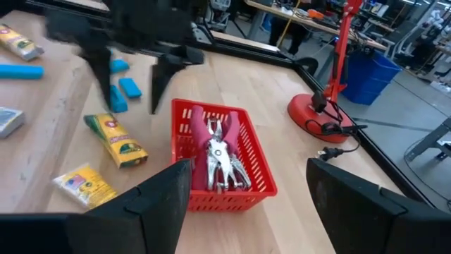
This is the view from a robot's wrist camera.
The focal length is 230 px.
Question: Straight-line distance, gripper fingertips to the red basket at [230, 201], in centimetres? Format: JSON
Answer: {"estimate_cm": 14.7}

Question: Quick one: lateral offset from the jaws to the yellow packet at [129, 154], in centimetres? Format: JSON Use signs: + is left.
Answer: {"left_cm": 12.5}

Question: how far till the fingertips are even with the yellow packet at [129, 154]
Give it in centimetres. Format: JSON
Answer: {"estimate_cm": 14.3}

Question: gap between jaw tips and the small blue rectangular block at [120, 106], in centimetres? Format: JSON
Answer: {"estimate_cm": 29.3}

